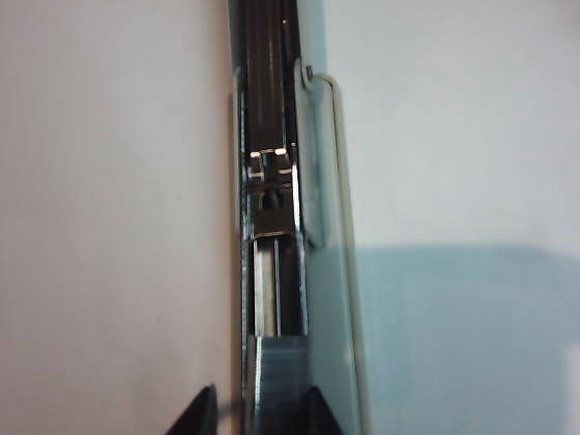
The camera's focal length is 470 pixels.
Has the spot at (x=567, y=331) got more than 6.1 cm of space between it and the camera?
Yes

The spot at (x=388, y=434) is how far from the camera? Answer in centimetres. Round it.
13 cm

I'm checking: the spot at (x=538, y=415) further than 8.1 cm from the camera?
Yes

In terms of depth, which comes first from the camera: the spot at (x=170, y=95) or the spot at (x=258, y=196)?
The spot at (x=258, y=196)

